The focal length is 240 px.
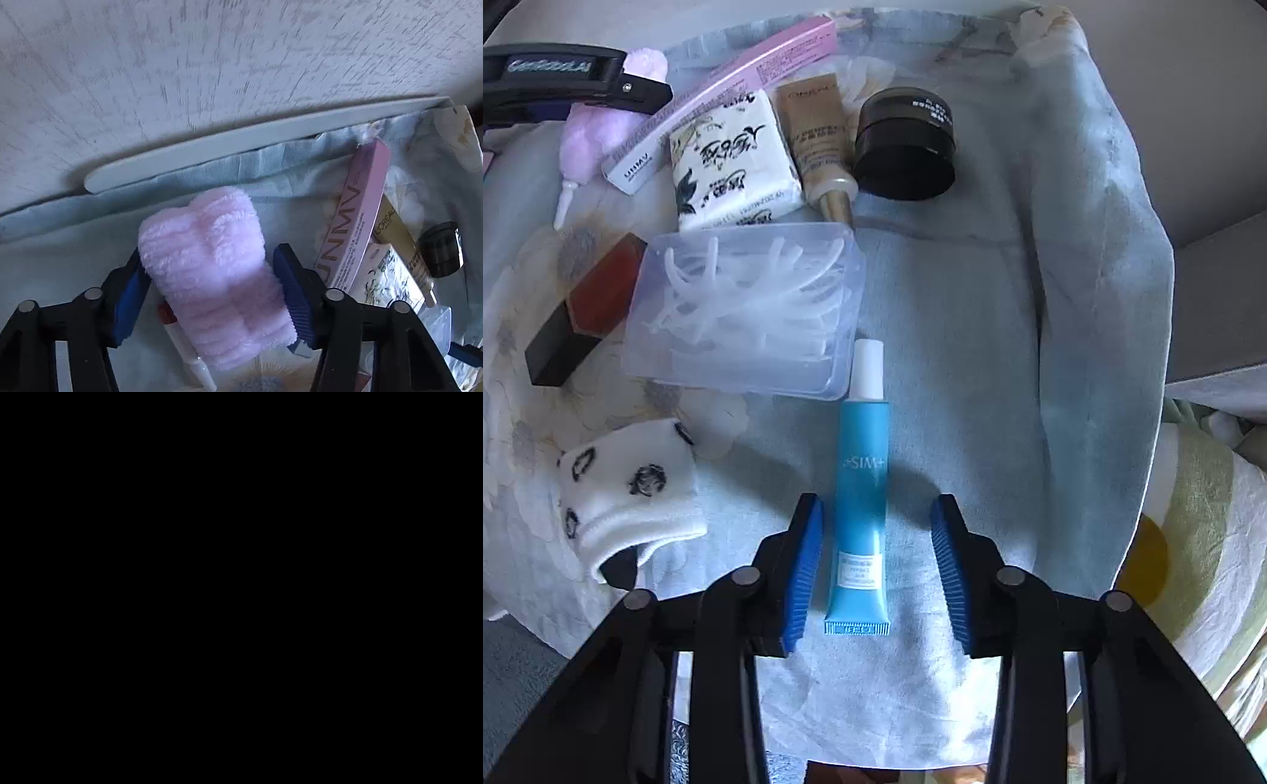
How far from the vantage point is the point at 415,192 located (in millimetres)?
163

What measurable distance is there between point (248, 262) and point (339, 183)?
0.09 meters

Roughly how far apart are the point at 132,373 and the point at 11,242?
0.381 ft

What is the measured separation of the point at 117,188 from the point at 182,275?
2.56 inches

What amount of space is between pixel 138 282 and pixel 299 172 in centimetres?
10.9

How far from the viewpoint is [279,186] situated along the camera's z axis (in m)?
0.14

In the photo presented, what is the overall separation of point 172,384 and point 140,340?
34mm

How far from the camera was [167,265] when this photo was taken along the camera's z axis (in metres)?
0.09

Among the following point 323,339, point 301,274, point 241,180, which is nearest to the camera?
point 323,339

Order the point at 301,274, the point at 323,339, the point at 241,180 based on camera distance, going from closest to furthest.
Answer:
the point at 323,339 < the point at 301,274 < the point at 241,180

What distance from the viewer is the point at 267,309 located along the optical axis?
0.312ft

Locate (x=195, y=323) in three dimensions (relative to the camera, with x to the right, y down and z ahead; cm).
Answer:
(-1.8, 5.3, 9.0)

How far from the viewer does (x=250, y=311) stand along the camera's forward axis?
0.309ft

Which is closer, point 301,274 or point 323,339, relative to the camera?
point 323,339

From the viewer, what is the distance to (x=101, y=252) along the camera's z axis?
11.7 centimetres

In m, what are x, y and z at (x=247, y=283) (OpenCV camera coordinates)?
(0.003, 0.036, 0.096)

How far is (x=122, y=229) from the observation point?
12.3 cm

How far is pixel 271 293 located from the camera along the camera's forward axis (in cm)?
9.7

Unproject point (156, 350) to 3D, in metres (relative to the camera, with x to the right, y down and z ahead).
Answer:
(-0.045, 0.087, 0.109)

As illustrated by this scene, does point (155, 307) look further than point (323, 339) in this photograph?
Yes

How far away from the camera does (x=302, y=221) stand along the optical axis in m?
0.14

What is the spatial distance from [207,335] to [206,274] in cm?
2.8
